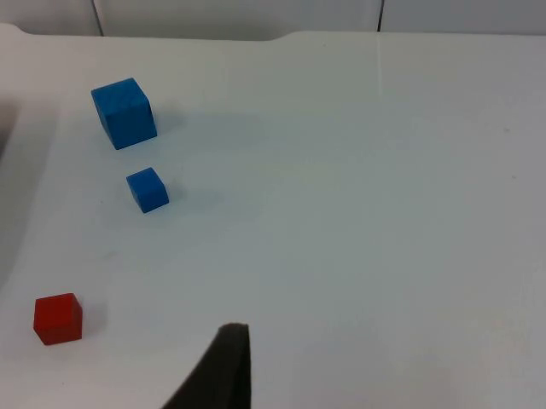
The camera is 39.1 cm above the table.
